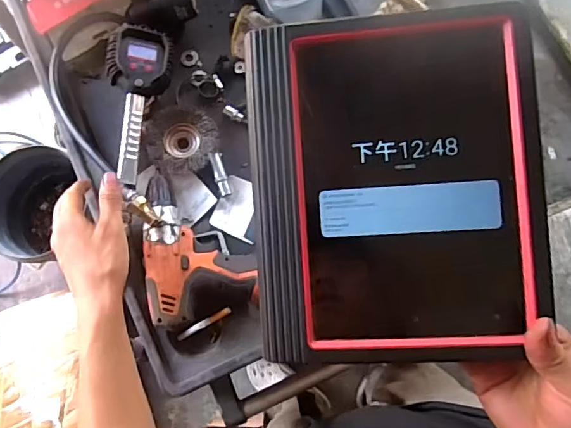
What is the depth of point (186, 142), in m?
0.598
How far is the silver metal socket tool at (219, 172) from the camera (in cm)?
60.6
